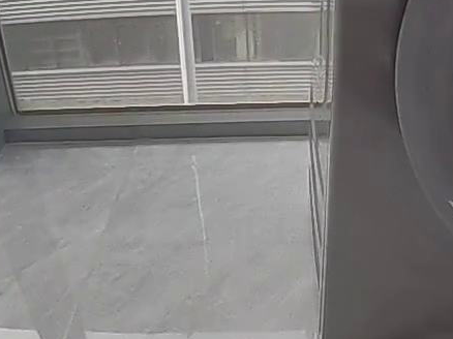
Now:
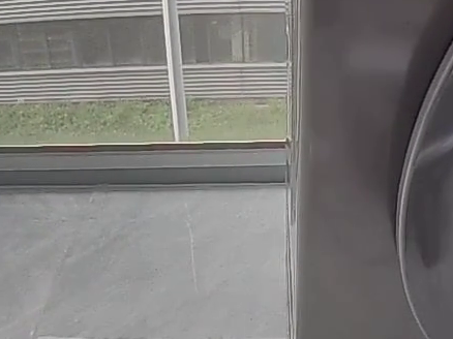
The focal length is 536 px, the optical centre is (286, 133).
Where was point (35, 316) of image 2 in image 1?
[97, 236]
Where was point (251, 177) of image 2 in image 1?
[280, 131]
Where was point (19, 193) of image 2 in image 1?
[70, 146]
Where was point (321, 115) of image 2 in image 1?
[349, 16]
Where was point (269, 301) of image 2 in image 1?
[294, 221]
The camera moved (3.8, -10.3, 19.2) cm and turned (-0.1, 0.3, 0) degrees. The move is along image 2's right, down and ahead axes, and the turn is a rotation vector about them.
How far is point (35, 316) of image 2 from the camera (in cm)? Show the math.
In image 1: (97, 236)
Lens distortion: too large to triangulate
Depth by eye ≈ 79.6 cm
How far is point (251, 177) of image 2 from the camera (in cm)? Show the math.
In image 1: (280, 131)
Lens distortion: small
Without the rotation = (280, 131) rotated by (0.1, -0.3, 0) degrees = (277, 130)
Parallax in y = 130 − 177 = -47 px
Pixels from centre = 130 − 133 = -3 px
Depth = (focal length × move down − pixels from centre × move ahead) / parallax = (536 × (-10.3) − (-3) × 19.2) / (-47) = (-5520.8 − (-57.6)) / (-47) = -5463.2 / (-47) = 116.2 cm
